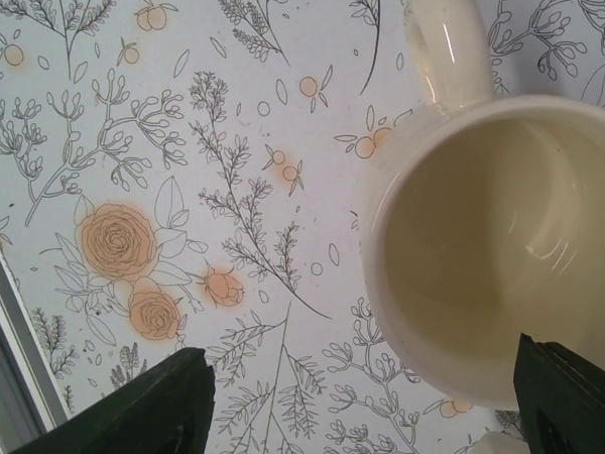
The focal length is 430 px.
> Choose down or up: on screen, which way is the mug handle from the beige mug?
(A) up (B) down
A
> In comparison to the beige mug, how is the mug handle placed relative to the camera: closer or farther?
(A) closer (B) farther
A
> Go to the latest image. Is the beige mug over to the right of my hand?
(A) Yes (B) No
A
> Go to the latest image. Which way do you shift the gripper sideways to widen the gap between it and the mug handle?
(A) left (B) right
A
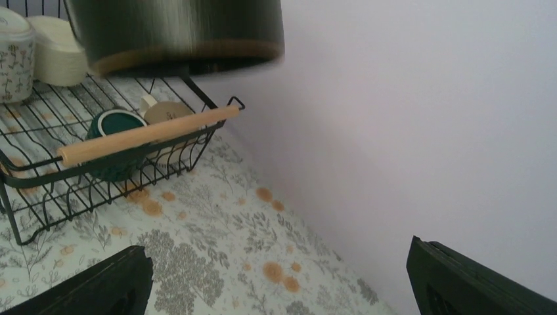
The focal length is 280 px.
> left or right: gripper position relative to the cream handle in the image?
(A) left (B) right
B
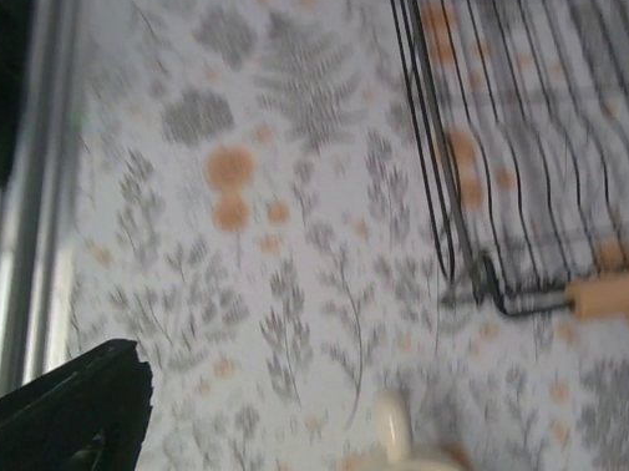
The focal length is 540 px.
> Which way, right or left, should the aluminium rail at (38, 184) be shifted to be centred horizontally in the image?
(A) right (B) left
A
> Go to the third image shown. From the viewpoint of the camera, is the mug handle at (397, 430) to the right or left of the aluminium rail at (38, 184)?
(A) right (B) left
A
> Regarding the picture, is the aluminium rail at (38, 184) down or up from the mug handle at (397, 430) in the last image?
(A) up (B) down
A
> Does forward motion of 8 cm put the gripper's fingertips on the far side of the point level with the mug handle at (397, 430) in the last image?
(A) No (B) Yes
A
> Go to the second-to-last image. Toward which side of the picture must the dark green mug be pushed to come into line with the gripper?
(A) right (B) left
A
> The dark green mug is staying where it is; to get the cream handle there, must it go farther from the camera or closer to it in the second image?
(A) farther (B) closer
A
